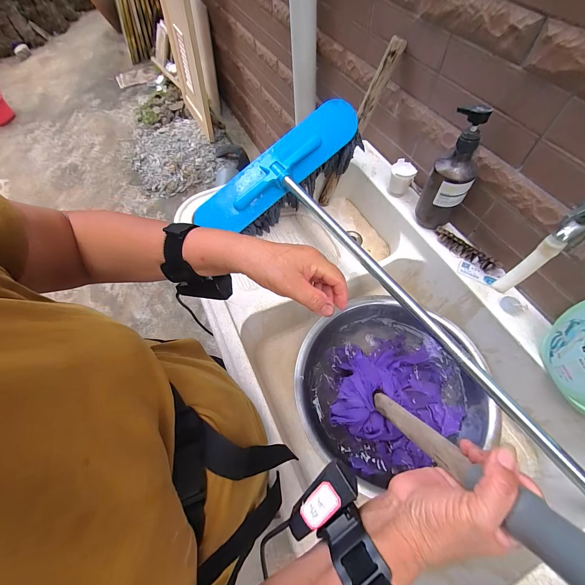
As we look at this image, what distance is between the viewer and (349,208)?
2.985 feet

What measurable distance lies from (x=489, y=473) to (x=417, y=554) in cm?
8.3

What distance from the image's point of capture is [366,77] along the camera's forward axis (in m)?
0.768

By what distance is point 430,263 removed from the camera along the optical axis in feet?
2.341

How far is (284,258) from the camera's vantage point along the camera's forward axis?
29.9cm

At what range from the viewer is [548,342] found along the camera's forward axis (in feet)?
1.675

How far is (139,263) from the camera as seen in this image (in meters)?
0.319

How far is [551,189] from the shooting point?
47.9 cm

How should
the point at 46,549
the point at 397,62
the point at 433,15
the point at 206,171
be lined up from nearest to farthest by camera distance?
the point at 46,549 → the point at 433,15 → the point at 397,62 → the point at 206,171

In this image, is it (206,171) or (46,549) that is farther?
(206,171)

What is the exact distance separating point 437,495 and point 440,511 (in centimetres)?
1.2

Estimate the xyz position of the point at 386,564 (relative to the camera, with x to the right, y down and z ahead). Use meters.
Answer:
(0.071, 0.207, 0.217)

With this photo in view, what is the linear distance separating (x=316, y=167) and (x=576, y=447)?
763mm

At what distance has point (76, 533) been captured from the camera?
0.144 metres

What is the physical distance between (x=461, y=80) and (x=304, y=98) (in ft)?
2.624

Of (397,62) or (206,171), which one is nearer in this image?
(397,62)

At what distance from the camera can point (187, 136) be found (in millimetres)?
2174

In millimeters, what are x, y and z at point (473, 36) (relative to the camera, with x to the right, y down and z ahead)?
(306, -434, 484)

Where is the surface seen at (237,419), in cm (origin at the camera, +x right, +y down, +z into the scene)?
(-6.4, 14.8, 33.4)

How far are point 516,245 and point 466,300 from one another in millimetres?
142

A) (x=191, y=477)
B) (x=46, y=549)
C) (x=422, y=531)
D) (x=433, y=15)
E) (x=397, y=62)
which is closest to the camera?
(x=46, y=549)

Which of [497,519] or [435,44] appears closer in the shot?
[497,519]

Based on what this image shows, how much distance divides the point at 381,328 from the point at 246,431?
49.2cm
